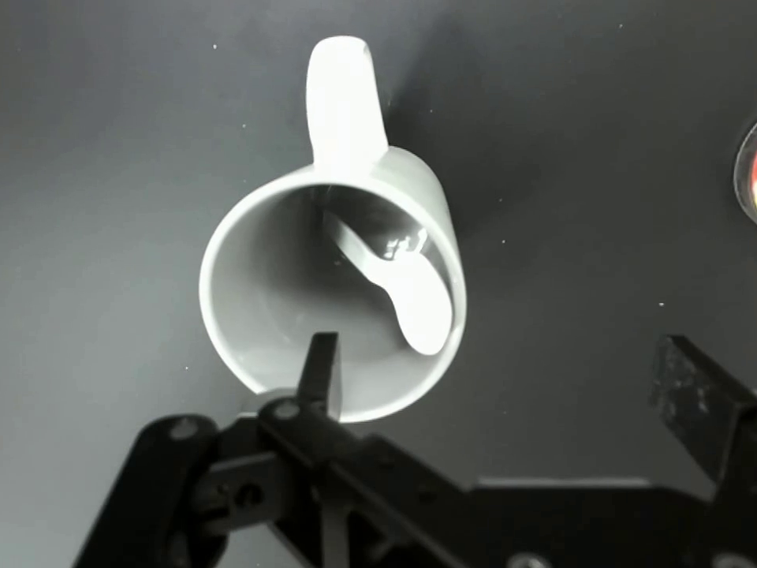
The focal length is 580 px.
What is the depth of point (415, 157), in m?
0.276
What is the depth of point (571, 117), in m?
0.273
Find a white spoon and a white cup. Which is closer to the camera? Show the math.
White spoon: at (404, 274), depth ≈ 19.8 cm
White cup: at (277, 297), depth ≈ 23.4 cm
Comparison: 19.8 < 23.4
Closer: white spoon
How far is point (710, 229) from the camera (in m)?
0.285
